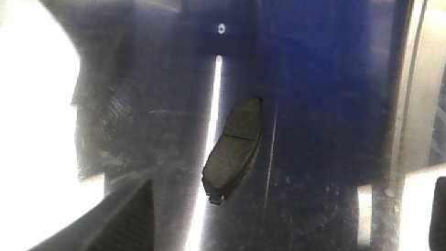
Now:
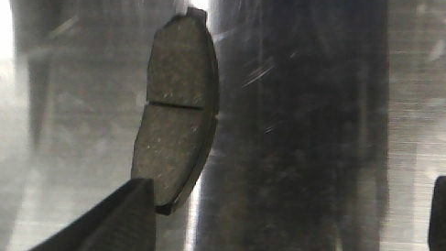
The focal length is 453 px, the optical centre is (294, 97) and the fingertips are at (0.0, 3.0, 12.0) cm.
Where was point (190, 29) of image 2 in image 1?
[256, 102]
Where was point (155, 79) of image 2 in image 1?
[230, 123]
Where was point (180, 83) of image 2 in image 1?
[244, 126]
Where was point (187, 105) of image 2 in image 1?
[244, 137]
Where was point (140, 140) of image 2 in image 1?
[213, 153]
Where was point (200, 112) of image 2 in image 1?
[253, 140]
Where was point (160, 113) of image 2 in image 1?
[229, 140]
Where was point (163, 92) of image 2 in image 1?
[233, 130]
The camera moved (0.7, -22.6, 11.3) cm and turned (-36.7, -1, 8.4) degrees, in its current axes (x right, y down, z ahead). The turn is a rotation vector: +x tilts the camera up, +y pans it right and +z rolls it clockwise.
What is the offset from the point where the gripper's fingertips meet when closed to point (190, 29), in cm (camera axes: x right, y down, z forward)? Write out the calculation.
Same point in image 1: (256, 102)
Lens distortion: small
Without the rotation = (256, 102) rotated by (36.7, 1, -8.4) degrees = (232, -224)
Shift in y = -224 - 29 = -253 px
Pixels from centre = -224 - 97 = -321 px
Depth = (focal length · move down - pixels from centre · move ahead) / shift = (453 · (-22.6) - (-321) · 11.3) / (-253) = (-10237.8 - (-3627.3)) / (-253) = -6610.5 / (-253) = 26.1 cm
Right of the camera = (x - centre x) · depth / focal length = (190 - 294) · 26.1 / 453 = -6.0 cm
Down from the camera = (y - centre y) · depth / focal length = (29 - 97) · 26.1 / 453 = -3.9 cm
From the fingertips = (right, down, depth) - fingertips = (-6.0, -3.9, 26.1) - (0.0, 3.0, 12.0) = (-6.0, -6.9, 14.1) cm
Would the fingertips close on that exact spot? no
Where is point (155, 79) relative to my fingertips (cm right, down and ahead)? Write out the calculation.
Same point in image 1: (230, 123)
Lens distortion: small
Without the rotation = (230, 123) rotated by (36.7, 1, -8.4) degrees = (208, -189)
Shift in y = -189 - 79 = -268 px
Pixels from centre = -189 - 97 = -286 px
Depth = (focal length · move down - pixels from centre · move ahead) / shift = (453 · (-22.6) - (-286) · 11.3) / (-268) = (-10237.8 - (-3231.8)) / (-268) = -7006 / (-268) = 26.1 cm
Right of the camera = (x - centre x) · depth / focal length = (155 - 294) · 26.1 / 453 = -8.0 cm
Down from the camera = (y - centre y) · depth / focal length = (79 - 97) · 26.1 / 453 = -1.0 cm
From the fingertips = (right, down, depth) - fingertips = (-8.0, -1.0, 26.1) - (0.0, 3.0, 12.0) = (-8.0, -4.0, 14.1) cm
Would the fingertips close on that exact spot? no
